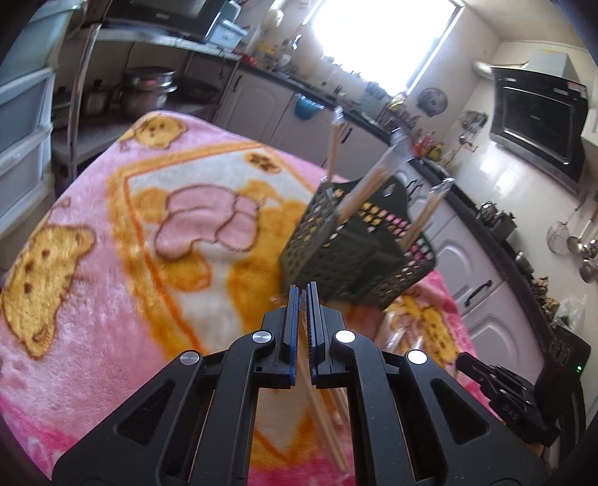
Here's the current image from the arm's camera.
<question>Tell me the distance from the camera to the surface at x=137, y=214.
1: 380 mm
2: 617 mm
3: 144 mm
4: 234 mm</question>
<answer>4</answer>
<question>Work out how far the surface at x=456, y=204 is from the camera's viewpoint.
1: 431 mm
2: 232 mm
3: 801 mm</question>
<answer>3</answer>
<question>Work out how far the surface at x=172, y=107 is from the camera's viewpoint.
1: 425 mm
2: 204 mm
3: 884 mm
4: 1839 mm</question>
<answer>3</answer>
